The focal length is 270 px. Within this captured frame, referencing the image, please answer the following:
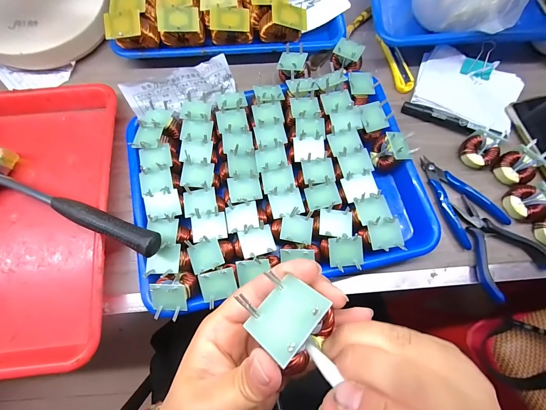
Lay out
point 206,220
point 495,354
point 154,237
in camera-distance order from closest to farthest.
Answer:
point 154,237 < point 206,220 < point 495,354

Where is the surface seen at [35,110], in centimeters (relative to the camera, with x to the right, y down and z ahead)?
(-31.7, -12.6, 36.3)

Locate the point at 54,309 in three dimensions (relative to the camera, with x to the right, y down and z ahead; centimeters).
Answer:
(-23.5, 11.2, 29.1)

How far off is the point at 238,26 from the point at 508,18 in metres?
0.328

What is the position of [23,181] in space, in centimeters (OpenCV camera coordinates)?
(-31.8, -3.0, 34.6)

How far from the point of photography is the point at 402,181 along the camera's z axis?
0.332m

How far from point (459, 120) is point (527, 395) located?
1.600 feet

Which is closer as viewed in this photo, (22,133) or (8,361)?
(8,361)

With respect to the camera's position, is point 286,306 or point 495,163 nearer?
point 286,306

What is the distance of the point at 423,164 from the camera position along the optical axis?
0.349 m

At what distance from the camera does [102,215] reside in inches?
10.71

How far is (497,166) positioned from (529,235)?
0.298 feet

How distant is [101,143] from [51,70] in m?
0.170

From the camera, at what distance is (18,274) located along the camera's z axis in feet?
1.013

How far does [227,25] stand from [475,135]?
0.345 meters

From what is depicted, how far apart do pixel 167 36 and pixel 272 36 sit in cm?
13.9

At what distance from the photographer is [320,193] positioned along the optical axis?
0.303 metres

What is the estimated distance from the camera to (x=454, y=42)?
0.373 metres

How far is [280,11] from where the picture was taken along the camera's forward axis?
1.122 feet

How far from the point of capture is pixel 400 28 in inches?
15.20

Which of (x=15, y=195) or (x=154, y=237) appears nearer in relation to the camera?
(x=154, y=237)

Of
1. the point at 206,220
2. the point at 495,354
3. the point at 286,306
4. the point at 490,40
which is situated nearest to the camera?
the point at 286,306

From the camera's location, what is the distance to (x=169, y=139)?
1.074ft
